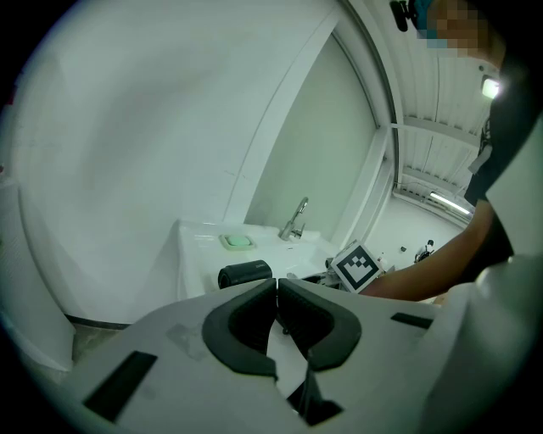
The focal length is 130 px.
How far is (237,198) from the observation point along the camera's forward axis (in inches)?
19.35

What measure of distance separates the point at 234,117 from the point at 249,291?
19.13 inches

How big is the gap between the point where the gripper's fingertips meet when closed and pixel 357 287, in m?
0.146

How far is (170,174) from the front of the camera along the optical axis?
32.3 centimetres

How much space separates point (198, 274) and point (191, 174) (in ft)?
0.997

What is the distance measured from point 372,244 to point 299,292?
467.6cm

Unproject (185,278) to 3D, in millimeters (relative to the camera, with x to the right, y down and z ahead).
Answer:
(-191, 136, 231)

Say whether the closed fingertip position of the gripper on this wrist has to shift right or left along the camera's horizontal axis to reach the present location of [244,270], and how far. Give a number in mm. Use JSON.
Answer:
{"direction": "left", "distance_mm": 70}

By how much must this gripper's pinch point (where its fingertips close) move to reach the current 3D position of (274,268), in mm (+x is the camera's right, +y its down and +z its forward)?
(-2, 194, 473)

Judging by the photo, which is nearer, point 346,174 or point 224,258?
point 224,258

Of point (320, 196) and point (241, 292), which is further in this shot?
point (320, 196)

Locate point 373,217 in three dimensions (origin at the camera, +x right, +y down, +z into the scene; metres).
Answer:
(2.601, 0.025, 2.820)

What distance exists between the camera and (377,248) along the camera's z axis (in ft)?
10.978

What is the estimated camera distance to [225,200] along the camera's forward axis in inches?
18.35

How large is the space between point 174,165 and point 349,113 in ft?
4.715

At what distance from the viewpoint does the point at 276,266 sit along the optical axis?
591 millimetres

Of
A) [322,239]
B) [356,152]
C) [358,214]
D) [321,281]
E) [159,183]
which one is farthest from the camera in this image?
[358,214]

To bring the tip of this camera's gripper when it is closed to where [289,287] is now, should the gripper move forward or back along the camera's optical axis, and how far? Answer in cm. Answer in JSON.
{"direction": "back", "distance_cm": 2.2}

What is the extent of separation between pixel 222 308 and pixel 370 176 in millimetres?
2080

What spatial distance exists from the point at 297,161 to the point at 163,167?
0.713m

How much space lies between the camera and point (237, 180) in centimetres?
46.2

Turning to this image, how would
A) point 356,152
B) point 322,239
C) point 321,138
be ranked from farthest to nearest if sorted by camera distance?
point 356,152 > point 322,239 > point 321,138

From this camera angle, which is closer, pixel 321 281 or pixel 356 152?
pixel 321 281

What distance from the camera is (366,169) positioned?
4.968 ft

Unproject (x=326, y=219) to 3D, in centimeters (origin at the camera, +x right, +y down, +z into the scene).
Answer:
(59.7, 4.0, 138.1)

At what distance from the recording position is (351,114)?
3.093ft

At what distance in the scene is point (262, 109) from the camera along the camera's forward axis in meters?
0.391
